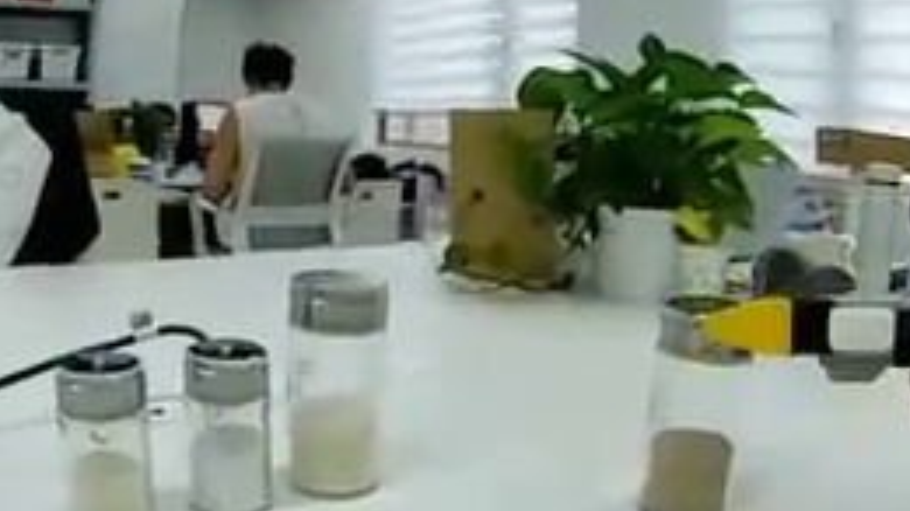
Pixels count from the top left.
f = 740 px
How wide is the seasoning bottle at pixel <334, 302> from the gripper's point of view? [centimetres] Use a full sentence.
The seasoning bottle at pixel <334, 302> has a width of 4.9 centimetres.

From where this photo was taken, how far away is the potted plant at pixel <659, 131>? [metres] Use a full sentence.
From the viewpoint of this photo, the potted plant at pixel <659, 131> is 0.881 metres away.

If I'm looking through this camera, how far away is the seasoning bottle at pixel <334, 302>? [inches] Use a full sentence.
The z-distance from the camera to the seasoning bottle at pixel <334, 302> is 15.0 inches.

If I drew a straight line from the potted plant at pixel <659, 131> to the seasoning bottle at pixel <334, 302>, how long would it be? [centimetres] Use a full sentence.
The distance from the potted plant at pixel <659, 131> to the seasoning bottle at pixel <334, 302> is 63.3 centimetres.

